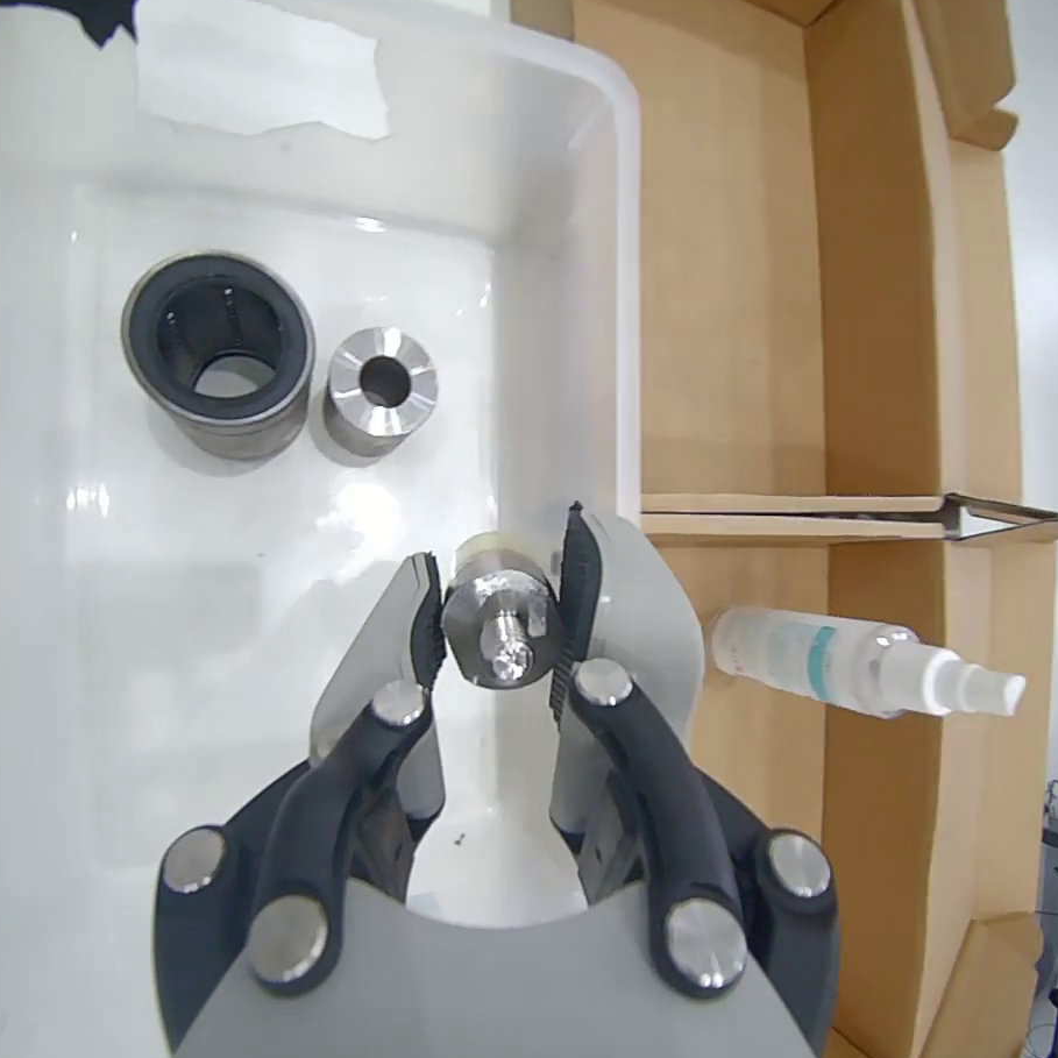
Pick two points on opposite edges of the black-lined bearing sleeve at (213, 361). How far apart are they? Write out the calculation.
Physical size ≈ 5.1 cm
Edge pixels: (167, 412), (284, 285)
Apparent size = √((284 - 167)² + (412 - 285)²) = 173 px
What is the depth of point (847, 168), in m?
0.317
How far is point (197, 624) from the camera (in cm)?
22.1
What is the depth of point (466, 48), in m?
0.161
